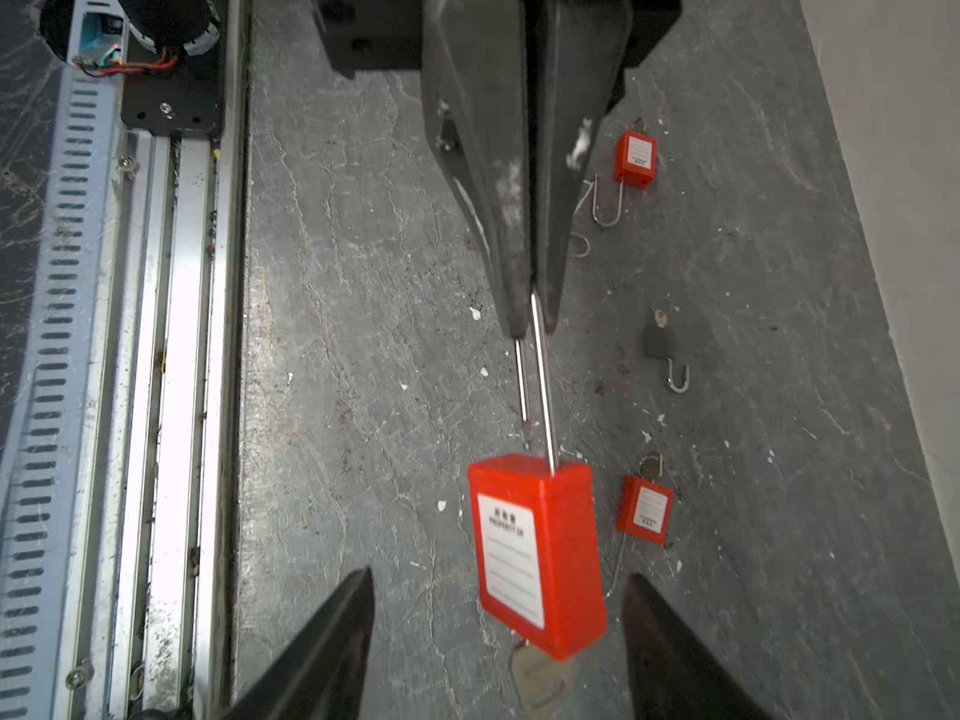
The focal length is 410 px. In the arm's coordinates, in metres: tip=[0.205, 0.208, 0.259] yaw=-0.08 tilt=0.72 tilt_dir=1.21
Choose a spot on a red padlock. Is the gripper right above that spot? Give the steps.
Red padlock: pixel (536, 555)
Going straight down, the gripper lands at: (419, 495)
Offset right in the picture ≈ 0.014 m
Offset up in the picture ≈ 0.004 m
Picture right, in the arm's axes = (cos(yaw), sin(yaw)) = (cos(-0.08), sin(-0.08)) = (0.997, -0.080)
Picture up, in the arm's axes = (-sin(yaw), cos(yaw)) = (0.080, 0.997)
Move = offset right × picture right + offset up × picture up = 0.014 × (0.997, -0.080) + 0.004 × (0.080, 0.997) = (0.014, 0.003) m
Target = tip + move = (0.205, 0.208) + (0.014, 0.003) = (0.219, 0.211) m
Distance to move = √(0.014² + 0.003²) = 0.014 m
Lined up (within 0.02 m)? 0.014 < 0.02, so yes
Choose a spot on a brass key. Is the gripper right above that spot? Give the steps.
Brass key: pixel (536, 677)
Going straight down, the gripper lands at: (419, 495)
Offset right in the picture ≈ 0.099 m
Offset up in the picture ≈ -0.134 m
Picture right, in the arm's axes = (cos(yaw), sin(yaw)) = (cos(-0.08), sin(-0.08)) = (0.997, -0.080)
Picture up, in the arm's axes = (-sin(yaw), cos(yaw)) = (0.080, 0.997)
Move = offset right × picture right + offset up × picture up = 0.099 × (0.997, -0.080) + (-0.134) × (0.080, 0.997) = (0.088, -0.142) m
Target = tip + move = (0.205, 0.208) + (0.088, -0.142) = (0.293, 0.066) m
Distance to move = √(0.088² + (-0.142)²) = 0.167 m
Lined up (within 0.02 m)? 0.167 ≥ 0.02, so no
